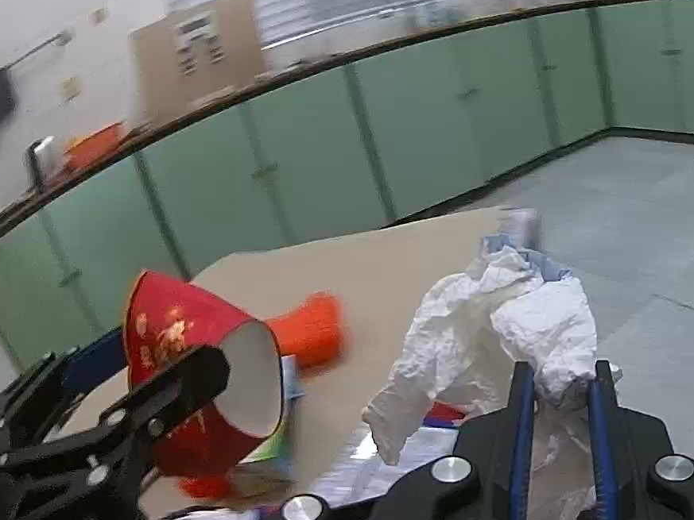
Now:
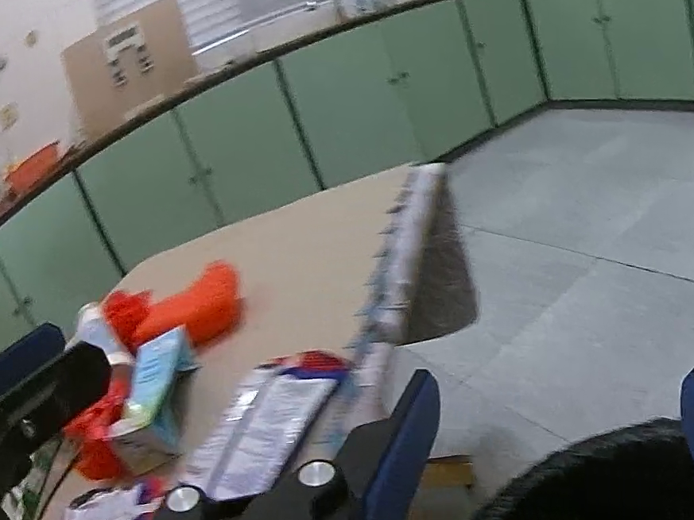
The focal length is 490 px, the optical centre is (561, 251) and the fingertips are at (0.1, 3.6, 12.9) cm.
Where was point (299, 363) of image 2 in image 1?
[425, 410]
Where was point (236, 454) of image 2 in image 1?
[365, 492]
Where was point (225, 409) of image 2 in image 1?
[345, 445]
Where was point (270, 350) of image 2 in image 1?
[379, 385]
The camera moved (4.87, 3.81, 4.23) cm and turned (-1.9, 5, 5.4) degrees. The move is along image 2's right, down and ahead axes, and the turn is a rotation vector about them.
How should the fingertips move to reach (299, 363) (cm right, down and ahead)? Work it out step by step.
In image 1: (425, 410)
Lens distortion: too large to triangulate
Depth ≈ 25.5 cm
Right of the camera ≈ -15.6 cm
Down from the camera ≈ 6.6 cm
Offset = (right, down, depth) - fingertips = (-15.6, 6.6, 25.5) - (0.1, 3.6, 12.9) = (-15.7, 3.0, 12.6) cm
Would closing now pinch that exact spot? no
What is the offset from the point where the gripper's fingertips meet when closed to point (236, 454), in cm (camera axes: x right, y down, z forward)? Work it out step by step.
In image 1: (365, 492)
Lens distortion: too large to triangulate
Depth ≈ 20.0 cm
Right of the camera ≈ -17.2 cm
Down from the camera ≈ 10.8 cm
Offset = (right, down, depth) - fingertips = (-17.2, 10.8, 20.0) - (0.1, 3.6, 12.9) = (-17.3, 7.2, 7.1) cm
Would closing now pinch that exact spot? no
